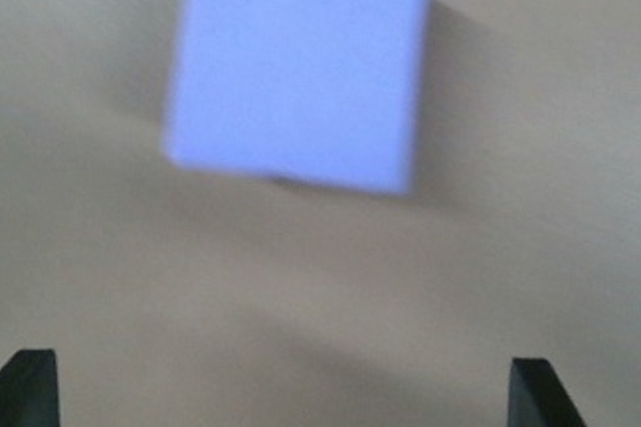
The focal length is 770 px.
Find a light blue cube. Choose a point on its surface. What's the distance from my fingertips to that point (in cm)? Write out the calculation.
Where the fingertips would meet: at (284, 395), depth: about 16.4 cm
Light blue cube: at (301, 32), depth: about 19.2 cm
Ahead = object depth - fingertip depth = 19.2 - 16.4 = 2.8 cm
Right of the fingertips: about 0.3 cm
Down from the fingertips: about -8.0 cm
Total distance = sqrt(ahead^2 + right^2 + down^2) = sqrt(2.8^2 + 0.3^2 + (-8.0)^2) = 8.5 cm
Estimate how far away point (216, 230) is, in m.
0.25
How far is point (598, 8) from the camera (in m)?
0.25
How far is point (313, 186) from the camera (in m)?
0.25
